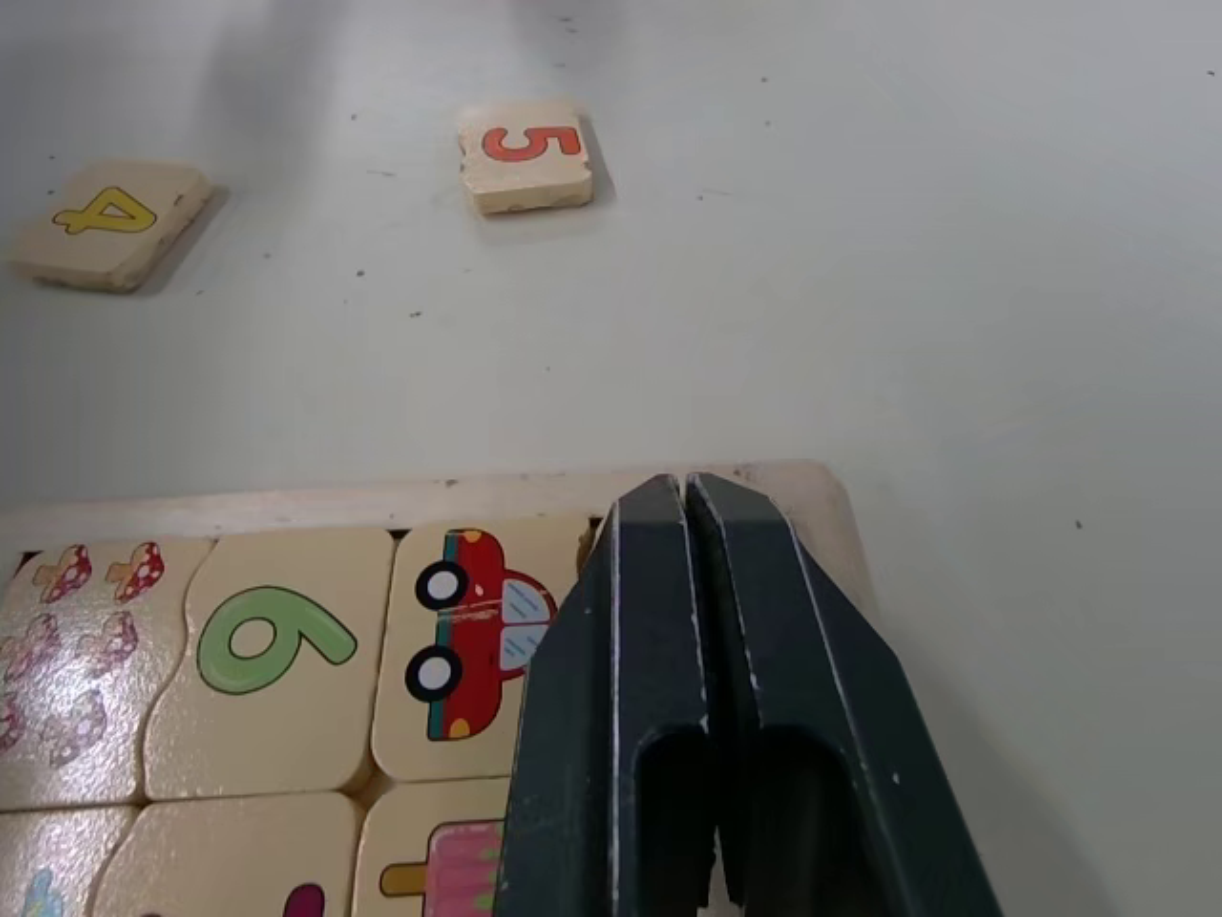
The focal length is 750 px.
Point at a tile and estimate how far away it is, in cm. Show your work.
Pixel: (264, 711)
Edges: (253, 794), (281, 532)
Size in the image = sqrt((281 - 253)**2 + (794 - 532)**2) = 263 px
Real size ~ 3.6 cm
Depth = focal length * real size / size in the image = 750 * 3.6 / 263 = 10.3 cm
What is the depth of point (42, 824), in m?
0.088
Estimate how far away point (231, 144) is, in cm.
17.4
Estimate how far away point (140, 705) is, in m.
0.096
